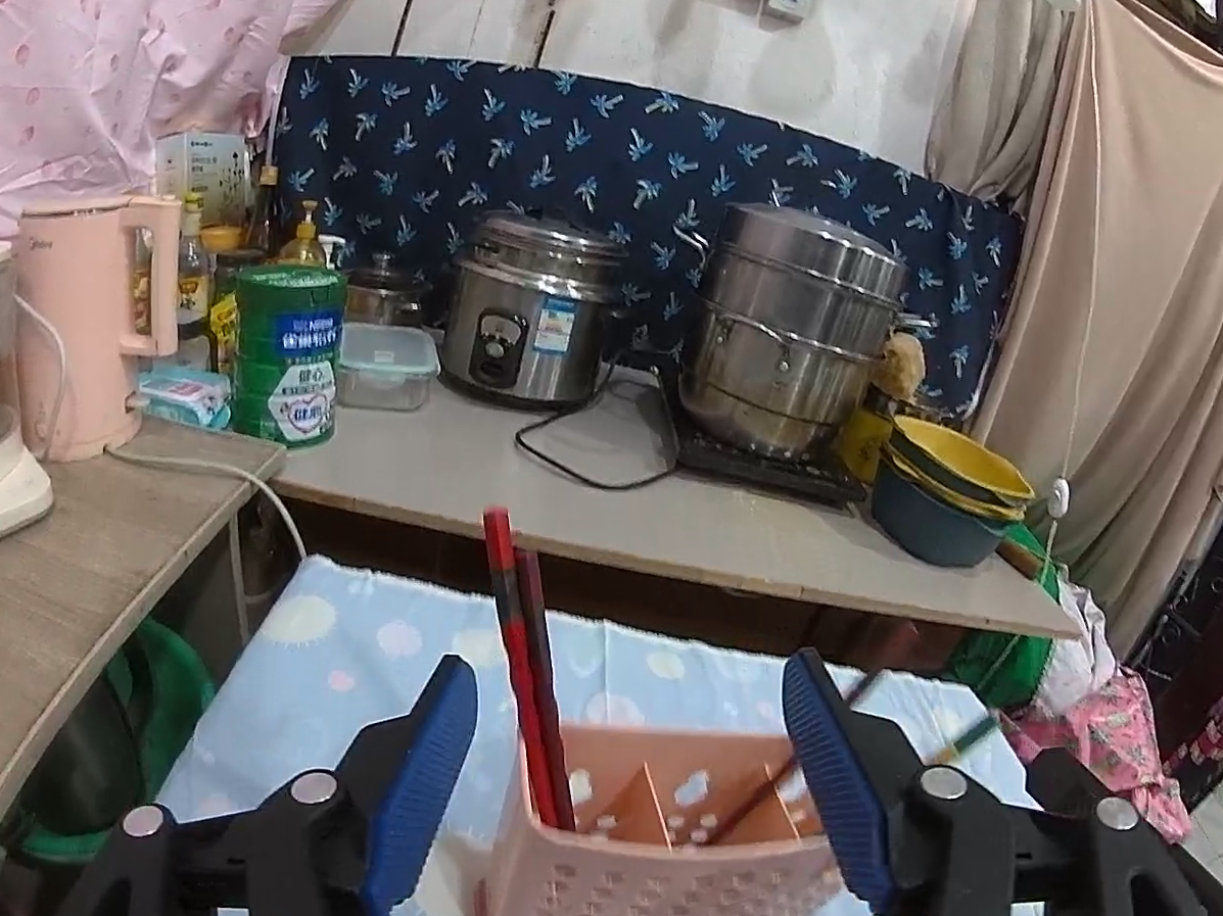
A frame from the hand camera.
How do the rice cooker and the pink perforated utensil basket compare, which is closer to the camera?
That would be the pink perforated utensil basket.

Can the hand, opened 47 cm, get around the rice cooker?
Yes

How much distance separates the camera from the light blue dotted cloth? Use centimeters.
43.9 cm or so.

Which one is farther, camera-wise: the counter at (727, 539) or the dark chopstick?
The more distant is the counter.

